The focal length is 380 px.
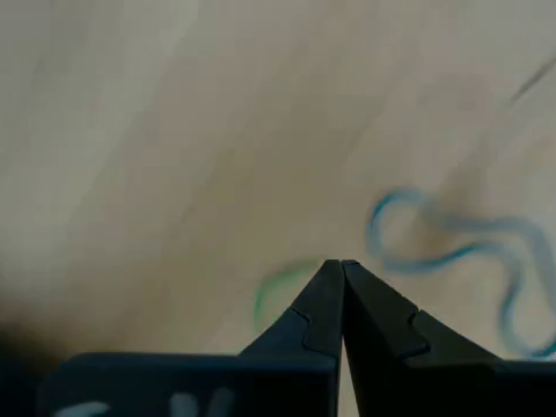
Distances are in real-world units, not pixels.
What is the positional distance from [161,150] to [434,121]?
0.437 feet

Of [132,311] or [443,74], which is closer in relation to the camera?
[443,74]

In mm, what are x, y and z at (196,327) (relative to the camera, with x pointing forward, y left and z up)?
(204, 44, -64)

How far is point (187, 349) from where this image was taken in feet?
0.676

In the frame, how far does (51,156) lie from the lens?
0.611 ft

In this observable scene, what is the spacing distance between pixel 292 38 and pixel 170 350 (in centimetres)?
17.2

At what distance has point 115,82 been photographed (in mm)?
178

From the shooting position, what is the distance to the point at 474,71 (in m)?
0.174

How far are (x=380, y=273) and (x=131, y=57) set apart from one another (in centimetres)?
16.1

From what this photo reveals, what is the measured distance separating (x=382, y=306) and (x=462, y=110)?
141mm

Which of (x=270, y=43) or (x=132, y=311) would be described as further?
(x=132, y=311)

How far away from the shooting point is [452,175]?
0.184m

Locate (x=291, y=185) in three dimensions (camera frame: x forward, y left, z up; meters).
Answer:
(0.187, -0.007, 0.011)

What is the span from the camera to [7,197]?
191mm

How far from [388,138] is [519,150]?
0.066 meters

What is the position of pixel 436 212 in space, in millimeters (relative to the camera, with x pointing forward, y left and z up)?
(188, -81, -2)

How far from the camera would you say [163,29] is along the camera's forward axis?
0.173 m

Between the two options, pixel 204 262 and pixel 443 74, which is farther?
pixel 204 262

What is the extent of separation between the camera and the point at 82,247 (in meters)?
0.195

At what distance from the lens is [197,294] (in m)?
0.200

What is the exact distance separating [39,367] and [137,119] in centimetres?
14.9
